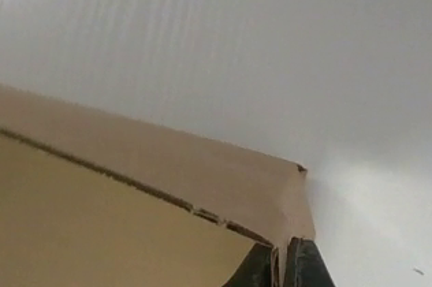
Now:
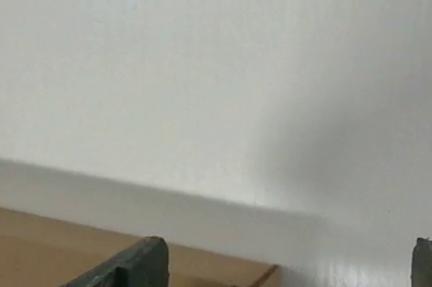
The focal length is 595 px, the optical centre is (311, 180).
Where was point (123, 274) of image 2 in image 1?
on the gripper
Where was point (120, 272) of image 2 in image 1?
on the gripper
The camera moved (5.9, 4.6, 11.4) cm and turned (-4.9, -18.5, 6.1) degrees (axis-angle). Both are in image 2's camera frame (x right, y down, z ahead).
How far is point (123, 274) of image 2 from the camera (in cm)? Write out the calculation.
Same point in image 1: it moves with the camera, so can't triangulate
Depth ≈ 12.1 cm
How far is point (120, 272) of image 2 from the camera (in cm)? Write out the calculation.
Same point in image 1: it moves with the camera, so can't triangulate
Depth ≈ 12.1 cm
